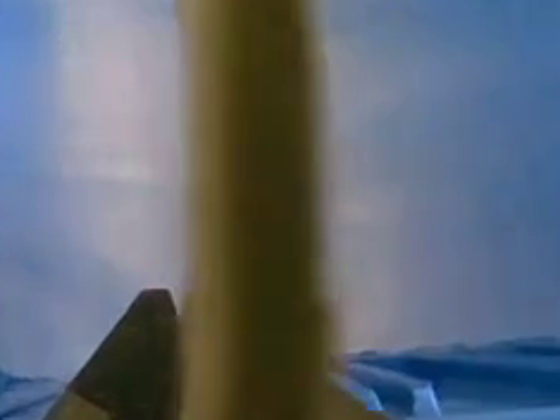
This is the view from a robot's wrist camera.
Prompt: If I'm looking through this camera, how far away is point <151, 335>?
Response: 0.089m or so.

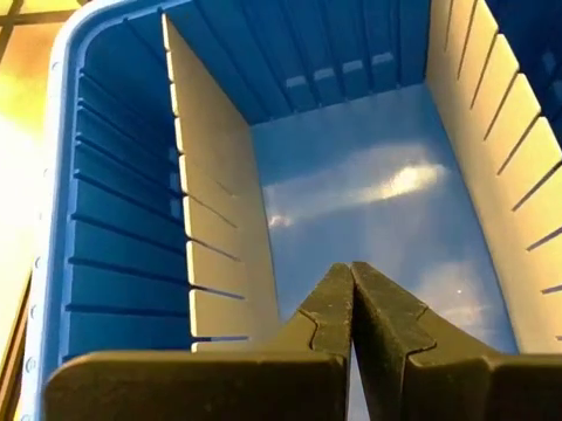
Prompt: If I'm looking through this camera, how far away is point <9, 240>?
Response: 1.610m or so.

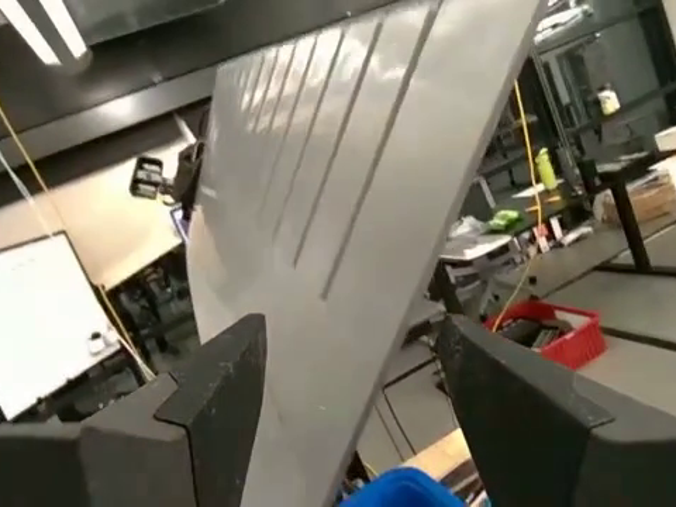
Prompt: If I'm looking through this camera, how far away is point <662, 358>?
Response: 2.148m or so.

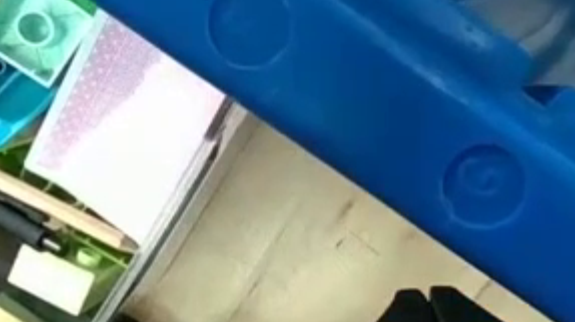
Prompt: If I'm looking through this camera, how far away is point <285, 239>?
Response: 0.285m or so.

